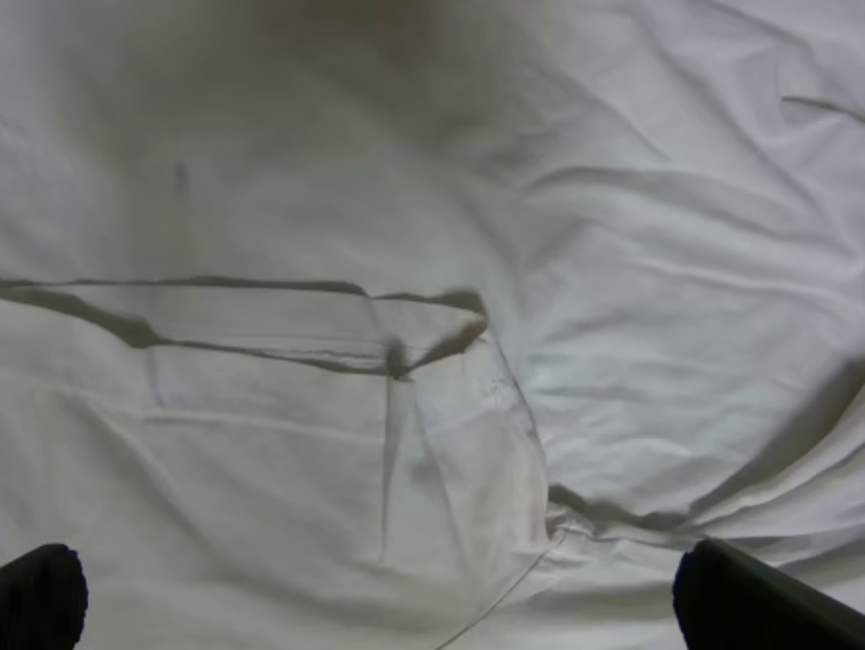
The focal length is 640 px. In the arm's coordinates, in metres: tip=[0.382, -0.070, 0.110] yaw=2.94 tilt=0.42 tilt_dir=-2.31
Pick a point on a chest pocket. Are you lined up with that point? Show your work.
Chest pocket: at (435, 431)
Where the gripper would land: (296, 419)
Gap right in the picture ≈ 0.048 m
Gap up in the picture ≈ -0.006 m
Picture right, in the arm's axes = (cos(yaw), sin(yaw)) = (cos(2.94), sin(2.94)) = (-0.980, 0.200)
Picture up, in the arm's axes = (-sin(yaw), cos(yaw)) = (-0.200, -0.980)
Move = gap right × picture right + gap up × picture up = 0.048 × (-0.980, 0.200) + (-0.006) × (-0.200, -0.980) = (-0.046, 0.015) m
Goal = tip + move = (0.382, -0.070) + (-0.046, 0.015) = (0.336, -0.055) m
Distance to move = √((-0.046)² + 0.015²) = 0.048 m
Lined up (within 0.02 m)? 0.048 ≥ 0.02, so no
